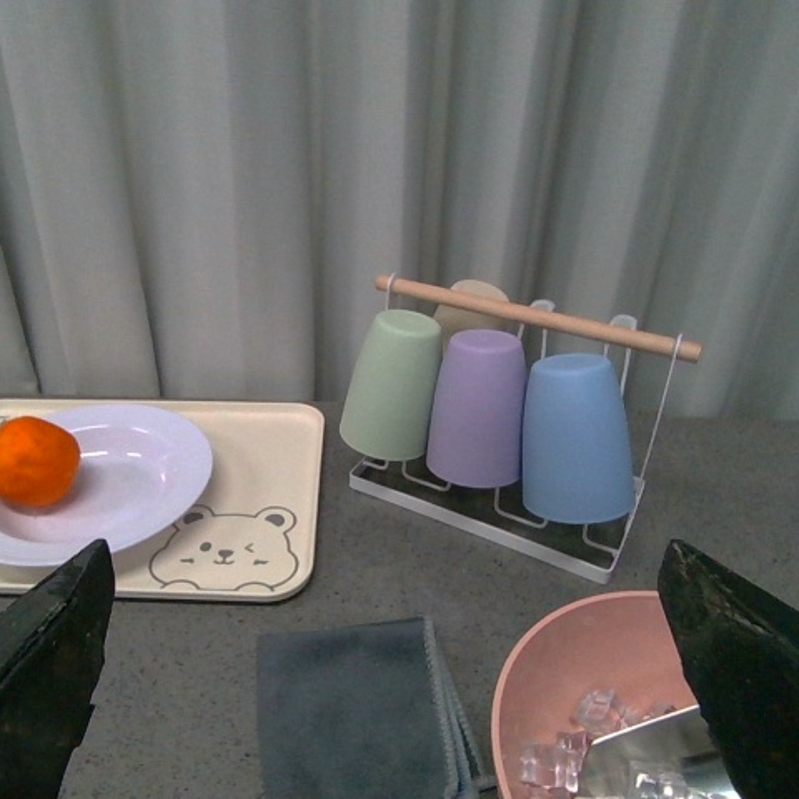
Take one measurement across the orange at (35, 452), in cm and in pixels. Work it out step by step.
Real size ≈ 7.0 cm
Endpoints: (14, 501), (49, 422)
Size in the image = √((49 − 14)² + (501 − 422)²) = 86 px
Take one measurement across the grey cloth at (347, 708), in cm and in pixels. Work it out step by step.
Real size ≈ 12.3 cm
Endpoints: (258, 708), (461, 708)
Size in the image = 461 − 258 = 203 px
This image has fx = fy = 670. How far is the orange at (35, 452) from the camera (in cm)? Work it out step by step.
Distance from the camera = focal length × real size / size in the image = 670 × 7.0 / 86 = 54.5 cm
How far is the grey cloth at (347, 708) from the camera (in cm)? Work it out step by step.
Distance from the camera = focal length × real size / size in the image = 670 × 12.3 / 203 = 40.6 cm
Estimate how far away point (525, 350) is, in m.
0.529
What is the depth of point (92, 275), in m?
0.673
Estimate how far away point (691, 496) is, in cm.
59.0
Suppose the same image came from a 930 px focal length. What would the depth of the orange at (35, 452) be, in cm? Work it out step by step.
Distance from the camera = focal length × real size / size in the image = 930 × 7.0 / 86 = 75.7 cm
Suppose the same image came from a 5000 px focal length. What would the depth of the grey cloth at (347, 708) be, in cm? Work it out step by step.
Distance from the camera = focal length × real size / size in the image = 5000 × 12.3 / 203 = 303.0 cm
